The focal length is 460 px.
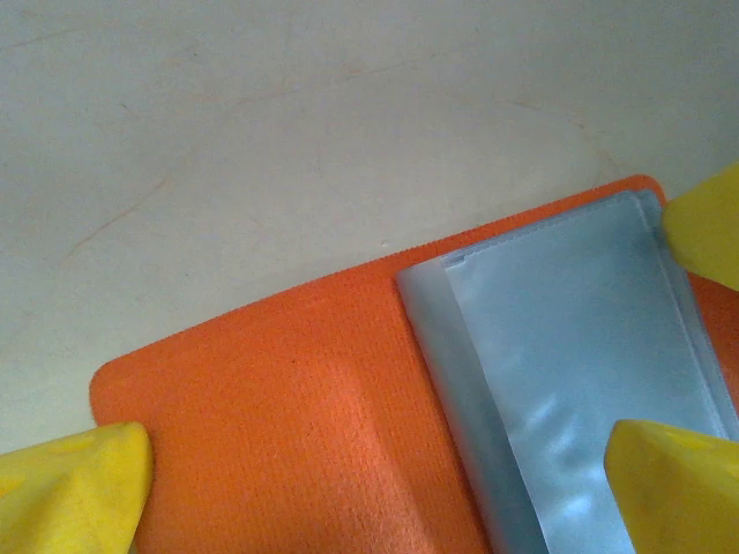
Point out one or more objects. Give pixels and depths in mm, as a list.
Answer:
- open card holder [566, 346]: 106 mm

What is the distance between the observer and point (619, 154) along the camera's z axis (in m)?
0.121

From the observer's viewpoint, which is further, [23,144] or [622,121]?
[622,121]

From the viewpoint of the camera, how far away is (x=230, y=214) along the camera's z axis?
0.347ft

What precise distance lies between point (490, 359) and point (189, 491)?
0.236 feet

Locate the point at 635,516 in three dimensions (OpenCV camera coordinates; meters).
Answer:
(0.050, 0.045, 0.084)

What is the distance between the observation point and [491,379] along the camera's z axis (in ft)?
0.335

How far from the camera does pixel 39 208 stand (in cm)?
10.0

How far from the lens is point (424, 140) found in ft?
0.373

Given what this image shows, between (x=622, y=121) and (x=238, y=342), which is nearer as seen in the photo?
(x=238, y=342)

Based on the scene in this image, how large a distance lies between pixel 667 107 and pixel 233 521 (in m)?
0.153

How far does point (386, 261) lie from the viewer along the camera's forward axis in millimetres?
109

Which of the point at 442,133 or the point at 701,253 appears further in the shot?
the point at 442,133

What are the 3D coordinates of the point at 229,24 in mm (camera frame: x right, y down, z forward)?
(-34, -61, 109)

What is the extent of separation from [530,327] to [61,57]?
0.409 feet

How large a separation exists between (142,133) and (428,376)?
88 mm

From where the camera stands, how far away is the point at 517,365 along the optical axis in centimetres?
10.3

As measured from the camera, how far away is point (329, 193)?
0.359 feet
